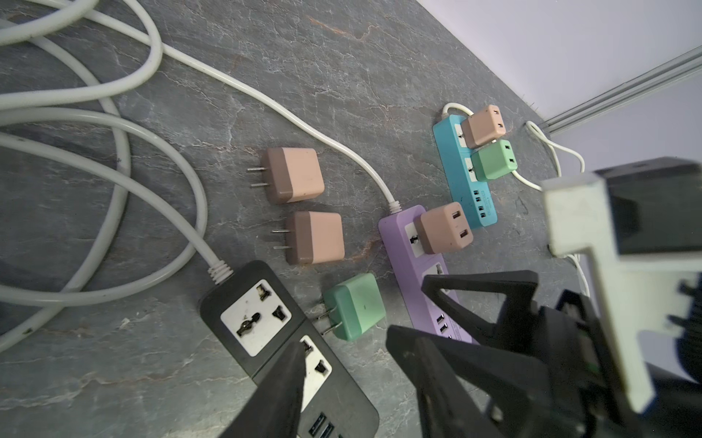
1. If someone who confuses left with right were asked to point at the object on the left here, which would they point at, the blue power strip at (469, 190) or the green plug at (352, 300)? Format: JSON
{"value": "the blue power strip"}
2. Tap the green plug on its side nearest the blue power strip at (469, 190). Does it scoot right or left as the camera sees it? Format: JSON
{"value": "left"}
3. Suppose the blue power strip at (469, 190) were placed in the green plug's spot. Would it appear smaller in the camera image than it does now? Format: JSON
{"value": "no"}
